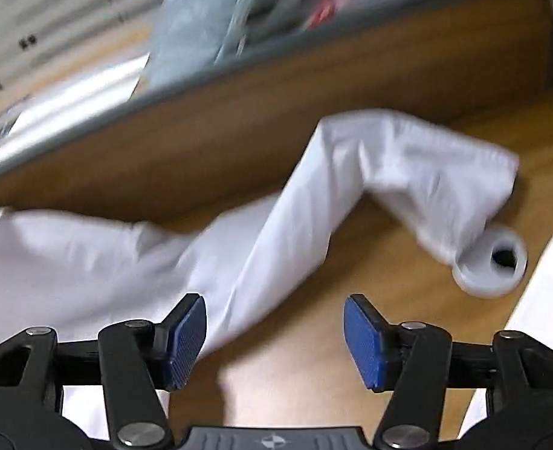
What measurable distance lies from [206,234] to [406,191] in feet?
0.686

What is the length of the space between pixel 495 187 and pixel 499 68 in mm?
144

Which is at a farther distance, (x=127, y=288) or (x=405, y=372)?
(x=127, y=288)

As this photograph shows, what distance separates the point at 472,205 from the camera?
13.82 inches

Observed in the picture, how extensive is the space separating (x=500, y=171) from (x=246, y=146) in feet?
0.806

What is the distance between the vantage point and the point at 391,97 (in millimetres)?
419

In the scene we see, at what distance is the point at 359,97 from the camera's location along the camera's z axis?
0.413 metres

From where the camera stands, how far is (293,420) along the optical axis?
33.1cm

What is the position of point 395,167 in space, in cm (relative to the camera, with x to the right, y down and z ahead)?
(10.0, -4.7, 36.6)

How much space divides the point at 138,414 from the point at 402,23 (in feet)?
1.240

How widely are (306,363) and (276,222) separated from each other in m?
0.121

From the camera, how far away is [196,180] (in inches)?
18.08

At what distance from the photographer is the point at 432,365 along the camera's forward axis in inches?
3.44

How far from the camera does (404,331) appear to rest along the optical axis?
0.347 ft

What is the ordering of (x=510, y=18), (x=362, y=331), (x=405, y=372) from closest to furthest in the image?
1. (x=405, y=372)
2. (x=362, y=331)
3. (x=510, y=18)

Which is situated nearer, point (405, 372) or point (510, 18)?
point (405, 372)

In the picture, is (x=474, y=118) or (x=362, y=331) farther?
(x=474, y=118)

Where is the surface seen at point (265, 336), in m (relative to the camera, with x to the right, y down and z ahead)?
(-0.009, 0.098, 0.386)

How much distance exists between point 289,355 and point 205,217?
18.5 centimetres

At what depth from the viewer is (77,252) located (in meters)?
0.417

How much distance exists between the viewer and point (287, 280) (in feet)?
1.271

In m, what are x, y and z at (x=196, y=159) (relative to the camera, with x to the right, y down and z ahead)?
(-0.080, -0.064, 0.439)

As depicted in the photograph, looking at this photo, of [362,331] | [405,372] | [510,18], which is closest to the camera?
[405,372]
